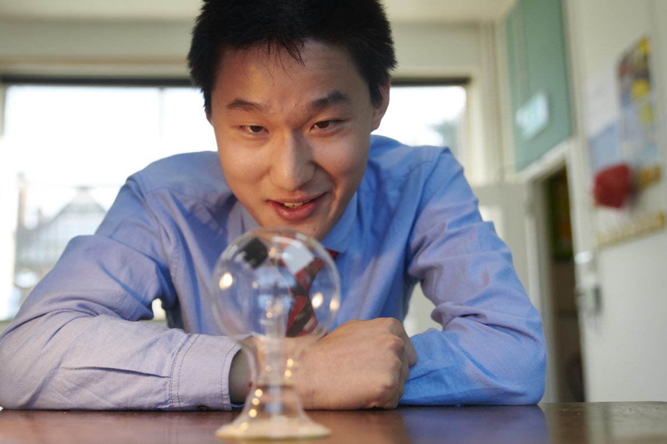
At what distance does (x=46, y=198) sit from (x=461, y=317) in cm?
439

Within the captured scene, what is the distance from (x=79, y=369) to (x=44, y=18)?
4.60 m

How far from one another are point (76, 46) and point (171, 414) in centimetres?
464

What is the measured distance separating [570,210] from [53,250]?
133 inches

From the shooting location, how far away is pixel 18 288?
15.7ft

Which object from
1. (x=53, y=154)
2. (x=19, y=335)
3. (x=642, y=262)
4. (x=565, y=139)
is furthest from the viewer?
(x=53, y=154)

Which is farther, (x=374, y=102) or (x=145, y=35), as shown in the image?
(x=145, y=35)

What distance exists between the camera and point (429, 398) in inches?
36.5

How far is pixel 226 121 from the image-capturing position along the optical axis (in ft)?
3.38

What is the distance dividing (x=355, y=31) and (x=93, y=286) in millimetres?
524

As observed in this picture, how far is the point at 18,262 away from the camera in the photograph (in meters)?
4.79

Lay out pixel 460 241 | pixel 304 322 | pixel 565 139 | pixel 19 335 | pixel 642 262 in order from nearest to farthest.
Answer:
1. pixel 304 322
2. pixel 19 335
3. pixel 460 241
4. pixel 642 262
5. pixel 565 139

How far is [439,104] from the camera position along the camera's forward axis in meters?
5.37

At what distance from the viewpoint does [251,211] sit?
1100 mm

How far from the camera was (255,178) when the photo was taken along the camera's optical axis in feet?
3.42

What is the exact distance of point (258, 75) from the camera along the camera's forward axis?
3.25ft

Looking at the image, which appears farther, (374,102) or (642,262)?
(642,262)

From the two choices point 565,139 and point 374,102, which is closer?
point 374,102

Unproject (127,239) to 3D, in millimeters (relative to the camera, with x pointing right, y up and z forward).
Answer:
(-321, -28, 1139)

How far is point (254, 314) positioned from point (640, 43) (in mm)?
2996

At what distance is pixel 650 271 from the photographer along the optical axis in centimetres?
307

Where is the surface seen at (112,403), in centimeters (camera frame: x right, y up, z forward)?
(-26, -22, 87)

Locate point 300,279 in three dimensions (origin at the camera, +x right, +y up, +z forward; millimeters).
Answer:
(-25, -43, 557)
